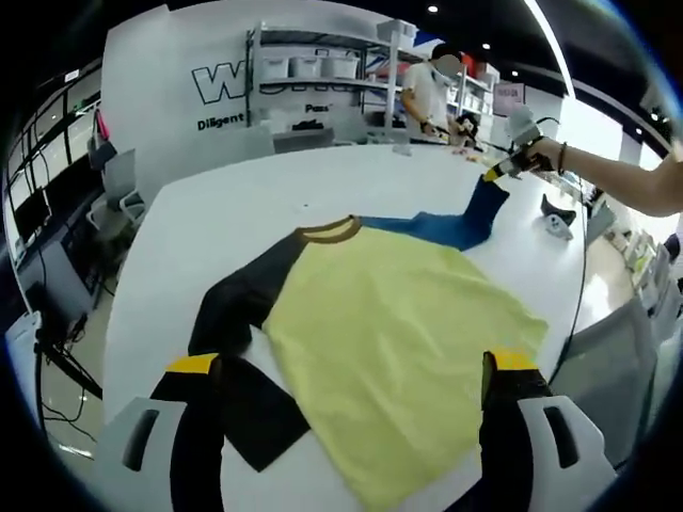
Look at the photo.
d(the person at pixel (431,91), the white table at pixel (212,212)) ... 161 centimetres
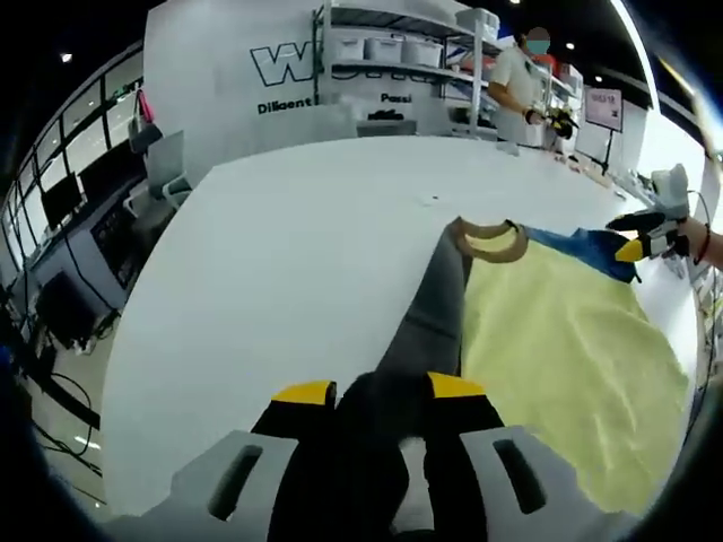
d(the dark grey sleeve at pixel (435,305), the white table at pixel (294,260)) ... 16 centimetres
